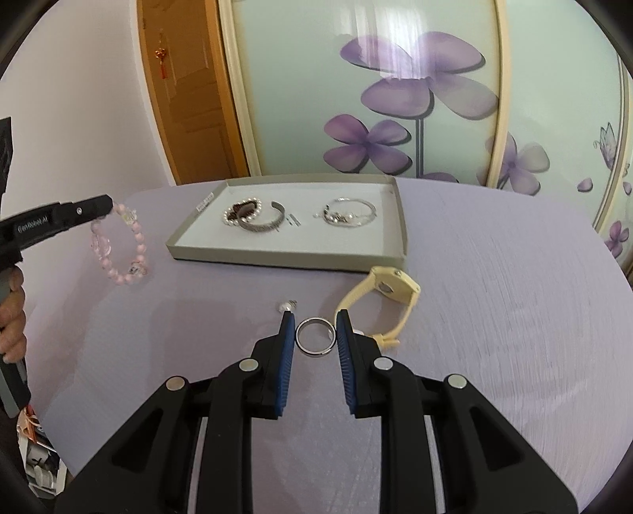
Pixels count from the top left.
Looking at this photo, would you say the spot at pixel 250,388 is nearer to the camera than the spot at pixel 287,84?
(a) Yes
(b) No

a

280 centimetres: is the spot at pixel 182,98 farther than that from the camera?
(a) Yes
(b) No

b

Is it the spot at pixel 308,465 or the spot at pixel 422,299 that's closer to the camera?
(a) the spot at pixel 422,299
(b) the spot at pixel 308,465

b

